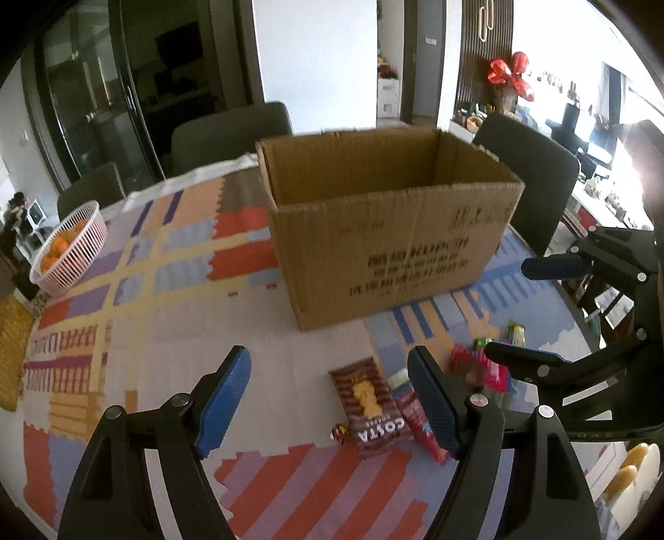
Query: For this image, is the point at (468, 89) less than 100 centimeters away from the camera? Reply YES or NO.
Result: NO
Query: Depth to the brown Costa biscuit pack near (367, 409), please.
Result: 18.9 centimeters
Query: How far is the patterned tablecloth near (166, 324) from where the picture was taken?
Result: 27.6 centimeters
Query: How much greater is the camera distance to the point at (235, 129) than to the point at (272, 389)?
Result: 37.6 centimeters
